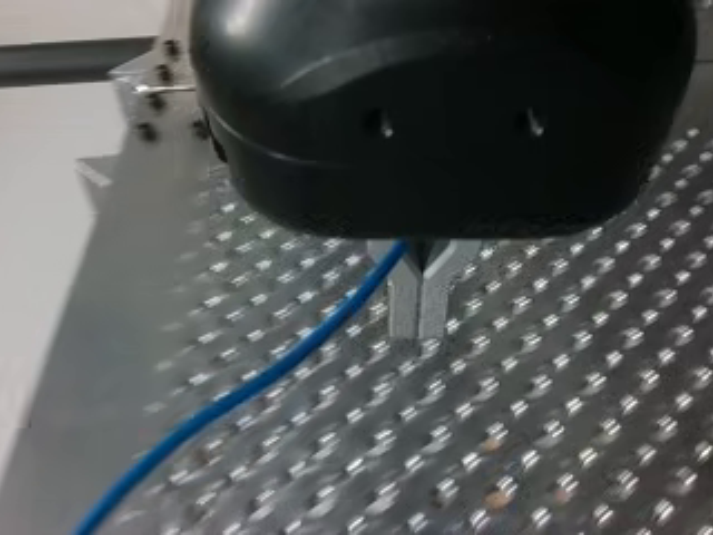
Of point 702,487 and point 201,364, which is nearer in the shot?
point 702,487

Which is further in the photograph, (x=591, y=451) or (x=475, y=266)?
(x=475, y=266)

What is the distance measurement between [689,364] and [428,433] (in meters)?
0.10

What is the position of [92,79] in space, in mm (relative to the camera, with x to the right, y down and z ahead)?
(-192, -137, 503)

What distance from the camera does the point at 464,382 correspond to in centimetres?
25.5

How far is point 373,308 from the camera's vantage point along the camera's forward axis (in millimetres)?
282

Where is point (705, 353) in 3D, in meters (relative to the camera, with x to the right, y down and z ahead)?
(0.134, 0.033, 0.259)

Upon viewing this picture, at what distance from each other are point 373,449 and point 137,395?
93mm

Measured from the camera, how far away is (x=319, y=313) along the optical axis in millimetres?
281

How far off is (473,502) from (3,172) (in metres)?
0.32

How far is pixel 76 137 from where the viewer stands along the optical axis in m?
0.41

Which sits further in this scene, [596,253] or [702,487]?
[596,253]

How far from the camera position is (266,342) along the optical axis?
27.3 cm

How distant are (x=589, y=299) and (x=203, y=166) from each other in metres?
0.20

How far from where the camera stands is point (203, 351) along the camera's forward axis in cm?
27.2

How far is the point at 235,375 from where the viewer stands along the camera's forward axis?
0.862ft

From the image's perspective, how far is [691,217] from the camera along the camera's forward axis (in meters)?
0.31
